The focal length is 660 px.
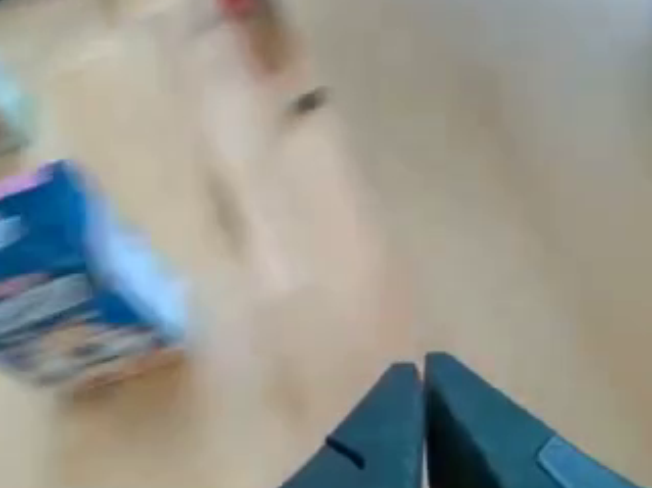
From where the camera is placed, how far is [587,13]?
41.0cm

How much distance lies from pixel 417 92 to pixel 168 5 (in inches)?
8.14

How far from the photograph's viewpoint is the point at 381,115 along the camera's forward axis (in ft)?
1.321

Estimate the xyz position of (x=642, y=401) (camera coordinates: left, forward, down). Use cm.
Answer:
(-14.4, 29.2, 7.2)

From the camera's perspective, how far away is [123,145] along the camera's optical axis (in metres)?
0.432

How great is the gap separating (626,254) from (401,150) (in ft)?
0.448

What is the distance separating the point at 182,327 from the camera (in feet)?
1.126

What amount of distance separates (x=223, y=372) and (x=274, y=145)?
0.471ft

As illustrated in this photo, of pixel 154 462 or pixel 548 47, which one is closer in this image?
pixel 154 462

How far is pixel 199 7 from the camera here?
48.4 centimetres

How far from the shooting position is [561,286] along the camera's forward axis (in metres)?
0.326

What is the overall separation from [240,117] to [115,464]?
0.217 m

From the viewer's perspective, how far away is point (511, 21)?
0.418 m

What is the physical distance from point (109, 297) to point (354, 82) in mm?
215

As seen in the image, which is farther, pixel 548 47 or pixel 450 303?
pixel 548 47

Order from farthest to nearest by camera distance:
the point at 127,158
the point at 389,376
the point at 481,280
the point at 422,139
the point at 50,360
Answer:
the point at 127,158 → the point at 422,139 → the point at 481,280 → the point at 50,360 → the point at 389,376

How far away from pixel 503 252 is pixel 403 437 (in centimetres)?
28.3

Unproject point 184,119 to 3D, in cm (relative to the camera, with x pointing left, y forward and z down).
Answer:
(8.9, 43.3, -7.9)

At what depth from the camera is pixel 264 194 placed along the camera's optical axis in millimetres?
391

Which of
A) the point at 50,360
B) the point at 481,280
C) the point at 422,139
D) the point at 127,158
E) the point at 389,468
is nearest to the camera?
the point at 389,468

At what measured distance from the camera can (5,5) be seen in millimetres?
531

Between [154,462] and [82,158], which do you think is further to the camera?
[82,158]

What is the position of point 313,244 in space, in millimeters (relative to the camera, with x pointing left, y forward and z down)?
(6, 368, 0)
